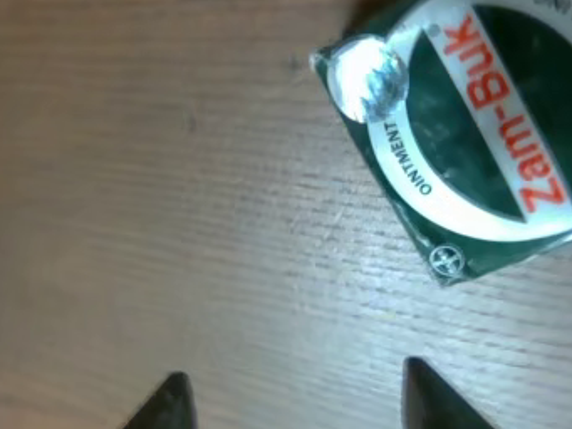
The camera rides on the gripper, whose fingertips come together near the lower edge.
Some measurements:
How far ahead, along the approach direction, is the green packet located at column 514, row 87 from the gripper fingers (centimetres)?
2.9 cm
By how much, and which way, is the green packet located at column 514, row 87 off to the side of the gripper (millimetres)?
Right 43 mm
